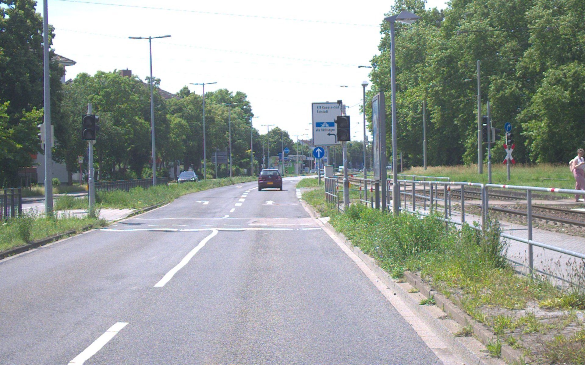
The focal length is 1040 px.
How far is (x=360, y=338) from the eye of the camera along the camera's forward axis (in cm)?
918

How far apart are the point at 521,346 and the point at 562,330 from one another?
89cm

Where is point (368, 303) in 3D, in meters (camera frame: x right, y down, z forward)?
(0.86, 1.36, 11.47)

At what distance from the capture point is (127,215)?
1271 inches

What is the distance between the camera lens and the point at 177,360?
26.7ft

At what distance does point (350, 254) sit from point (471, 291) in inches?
295

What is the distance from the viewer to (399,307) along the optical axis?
1109 cm

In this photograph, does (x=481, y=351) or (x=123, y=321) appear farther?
(x=123, y=321)

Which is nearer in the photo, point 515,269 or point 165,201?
point 515,269

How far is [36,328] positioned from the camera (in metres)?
9.77

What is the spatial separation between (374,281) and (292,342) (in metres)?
4.68

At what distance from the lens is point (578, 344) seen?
23.5ft

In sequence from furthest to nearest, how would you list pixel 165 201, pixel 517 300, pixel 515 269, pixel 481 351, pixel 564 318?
1. pixel 165 201
2. pixel 515 269
3. pixel 517 300
4. pixel 564 318
5. pixel 481 351

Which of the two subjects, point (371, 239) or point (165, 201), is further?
point (165, 201)

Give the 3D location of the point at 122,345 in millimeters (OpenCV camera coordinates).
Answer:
(-1402, 1379, 8688)

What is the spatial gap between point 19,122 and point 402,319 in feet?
215

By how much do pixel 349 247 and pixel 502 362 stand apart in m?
11.9

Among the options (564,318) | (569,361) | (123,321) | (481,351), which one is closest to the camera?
(569,361)

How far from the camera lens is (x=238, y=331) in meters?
9.47

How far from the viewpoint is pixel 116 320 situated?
1015cm

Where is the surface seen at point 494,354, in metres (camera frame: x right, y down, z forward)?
(1.46, 1.26, 7.51)

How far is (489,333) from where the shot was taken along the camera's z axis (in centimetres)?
805

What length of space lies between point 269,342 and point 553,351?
2689mm
